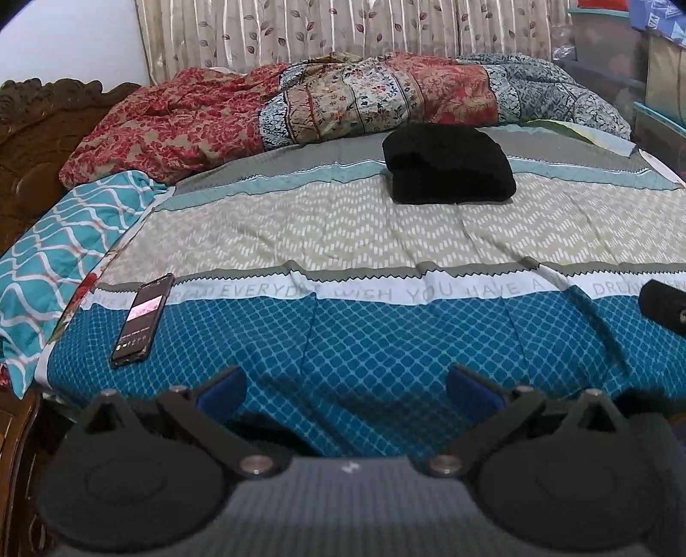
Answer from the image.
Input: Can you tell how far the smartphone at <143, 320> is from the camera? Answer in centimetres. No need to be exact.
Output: Roughly 36cm.
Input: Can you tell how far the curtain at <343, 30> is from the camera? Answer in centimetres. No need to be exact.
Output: Roughly 101cm.
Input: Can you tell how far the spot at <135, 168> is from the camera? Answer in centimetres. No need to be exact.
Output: Roughly 70cm.
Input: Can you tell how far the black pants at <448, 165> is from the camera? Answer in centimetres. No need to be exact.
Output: Roughly 44cm.
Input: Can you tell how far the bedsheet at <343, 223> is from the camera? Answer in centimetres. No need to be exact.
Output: Roughly 47cm.
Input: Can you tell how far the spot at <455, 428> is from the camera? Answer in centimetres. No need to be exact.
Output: Roughly 24cm.
